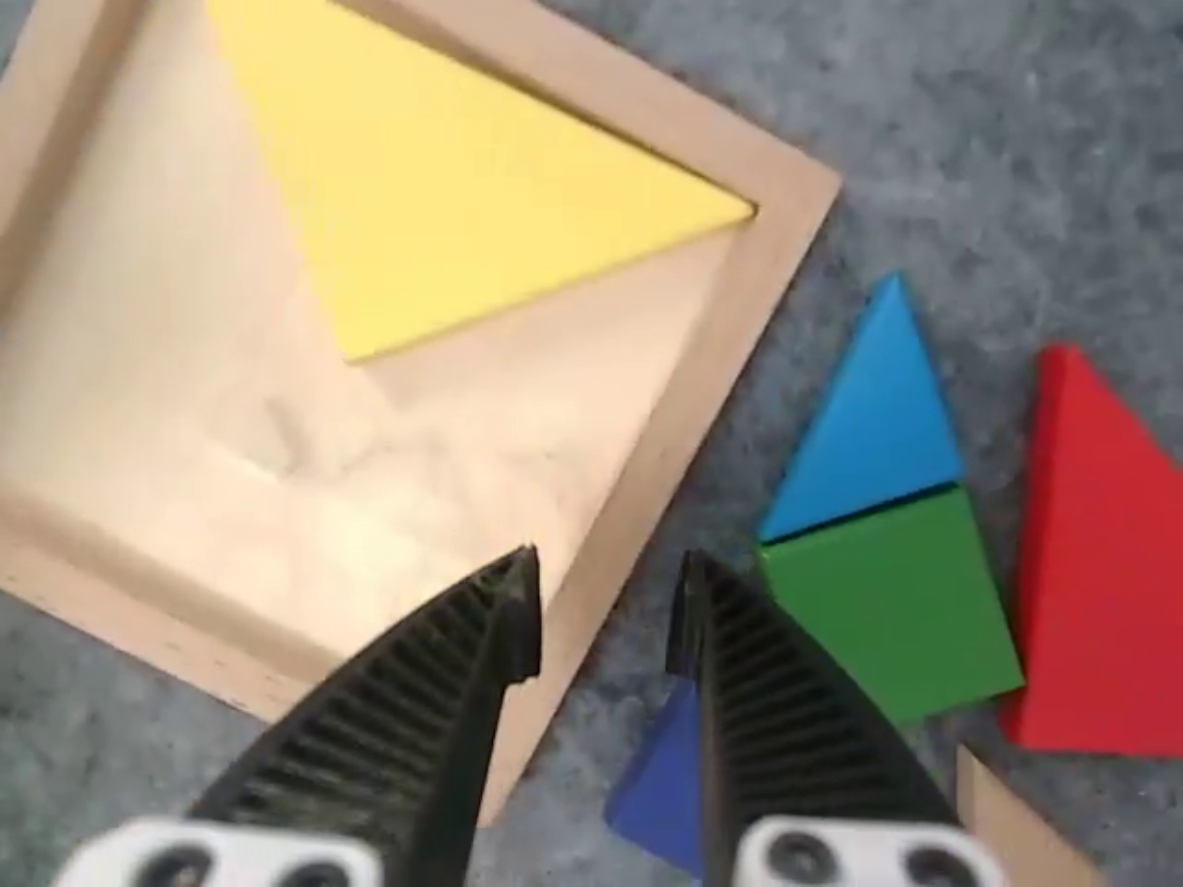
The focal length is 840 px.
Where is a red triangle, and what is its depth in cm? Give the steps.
Location: (1100, 557)
Endpoints: (1090, 751), (1109, 390)
Size in the image = sqrt((1109 - 1090)^2 + (751 - 390)^2) = 361 px
True size: about 6.0 cm
Depth = focal length * true size / size in the image = 840 * 6.0 / 361 = 14.0 cm
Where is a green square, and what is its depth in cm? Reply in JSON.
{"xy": [897, 599], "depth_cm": 13.7}
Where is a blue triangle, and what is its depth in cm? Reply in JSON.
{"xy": [869, 416], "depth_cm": 13.3}
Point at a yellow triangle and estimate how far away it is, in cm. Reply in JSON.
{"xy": [446, 194], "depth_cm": 13.1}
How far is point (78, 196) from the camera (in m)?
0.137
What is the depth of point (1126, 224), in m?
0.136
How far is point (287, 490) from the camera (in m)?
0.139
